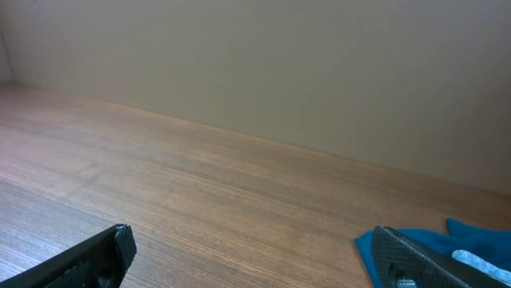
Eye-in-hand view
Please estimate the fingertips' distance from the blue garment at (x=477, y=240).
43.6 cm.

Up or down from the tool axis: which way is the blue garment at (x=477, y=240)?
Down.

